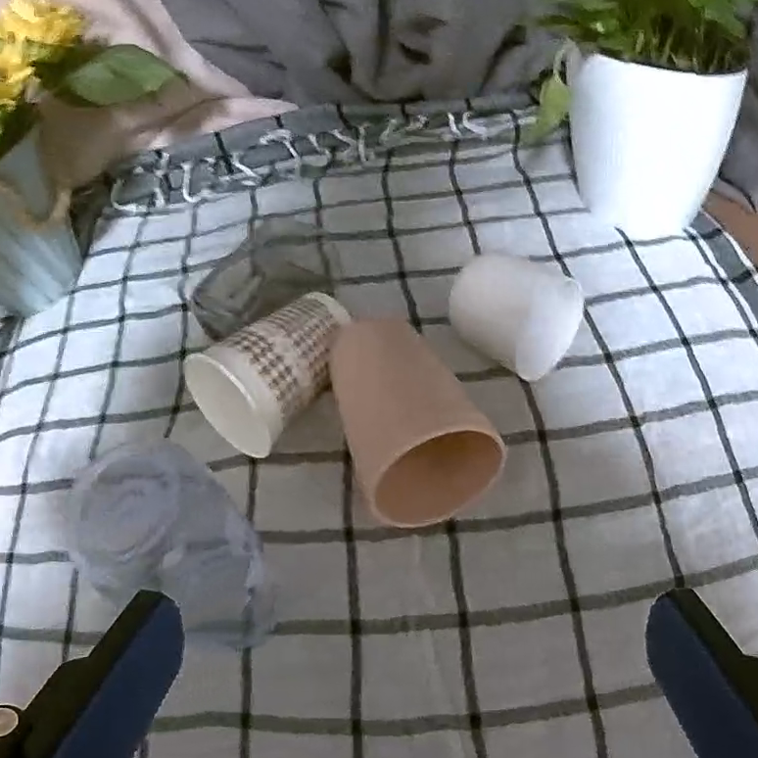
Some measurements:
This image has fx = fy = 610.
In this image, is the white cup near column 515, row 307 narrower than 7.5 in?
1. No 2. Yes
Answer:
2
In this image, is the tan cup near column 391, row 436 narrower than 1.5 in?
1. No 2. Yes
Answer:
1
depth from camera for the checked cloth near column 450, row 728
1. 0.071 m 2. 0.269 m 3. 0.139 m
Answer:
2
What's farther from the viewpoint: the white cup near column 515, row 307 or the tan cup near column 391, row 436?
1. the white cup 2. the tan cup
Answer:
1
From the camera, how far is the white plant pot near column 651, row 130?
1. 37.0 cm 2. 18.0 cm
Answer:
1
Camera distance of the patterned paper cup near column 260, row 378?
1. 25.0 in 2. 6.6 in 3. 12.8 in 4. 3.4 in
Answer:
3
